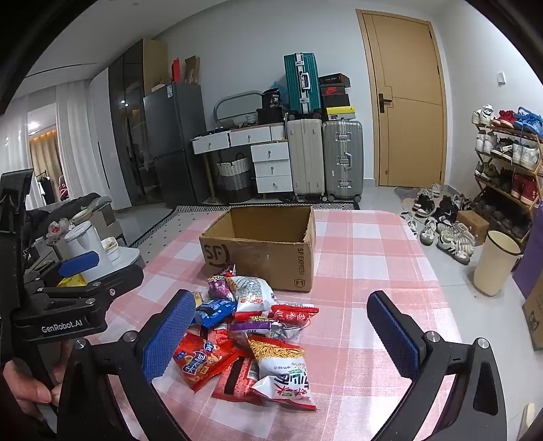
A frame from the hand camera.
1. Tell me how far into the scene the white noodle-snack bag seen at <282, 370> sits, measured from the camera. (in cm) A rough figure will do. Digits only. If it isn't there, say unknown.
20
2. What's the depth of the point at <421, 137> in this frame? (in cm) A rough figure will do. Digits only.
221
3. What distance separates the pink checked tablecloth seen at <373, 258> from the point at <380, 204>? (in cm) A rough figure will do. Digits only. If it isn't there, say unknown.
186
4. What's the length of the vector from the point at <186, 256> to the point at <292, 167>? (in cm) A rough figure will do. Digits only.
178
